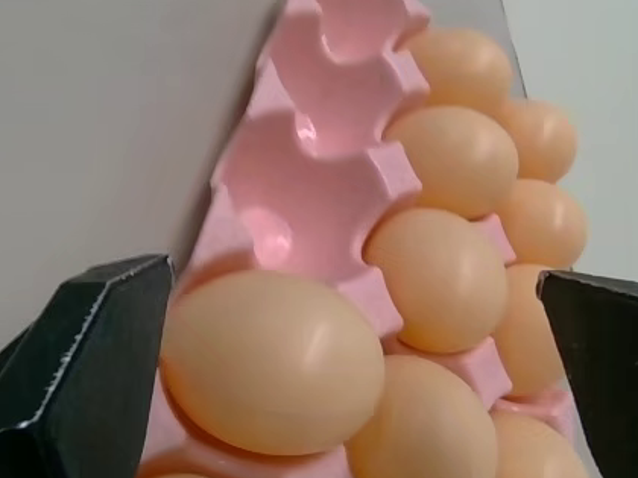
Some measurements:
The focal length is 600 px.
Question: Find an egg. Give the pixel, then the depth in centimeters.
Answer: <271, 361>, 11.8 centimetres

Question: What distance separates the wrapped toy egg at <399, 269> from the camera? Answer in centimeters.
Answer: I can't tell, because I don't see any wrapped toy egg.

